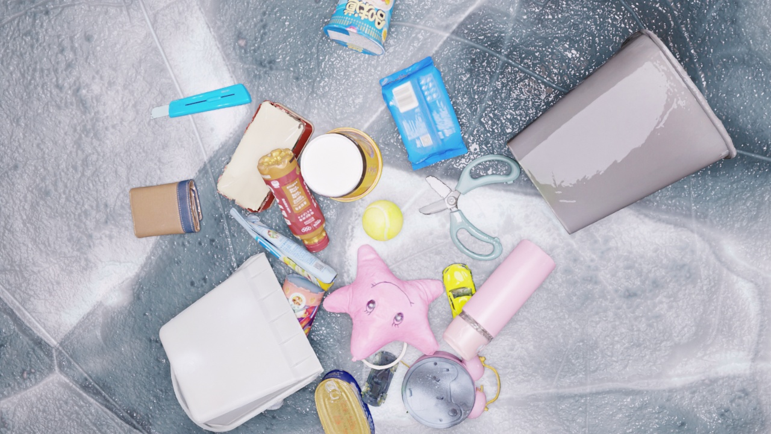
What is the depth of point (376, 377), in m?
0.900
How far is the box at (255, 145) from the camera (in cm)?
87.7
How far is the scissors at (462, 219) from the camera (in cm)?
87.1
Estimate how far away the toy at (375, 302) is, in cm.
87.0
